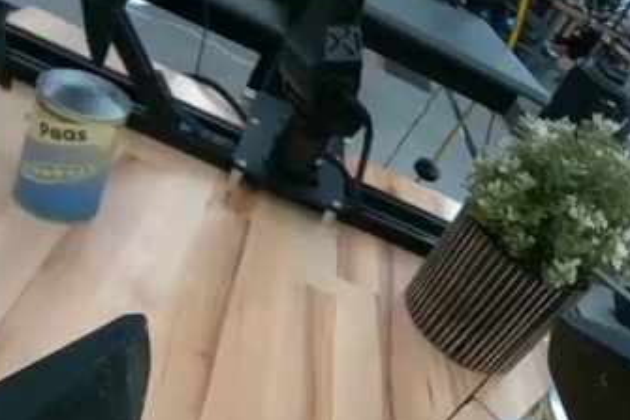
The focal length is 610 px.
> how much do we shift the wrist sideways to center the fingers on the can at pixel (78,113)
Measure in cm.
left by 16.6
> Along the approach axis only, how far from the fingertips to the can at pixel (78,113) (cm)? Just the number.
32.7
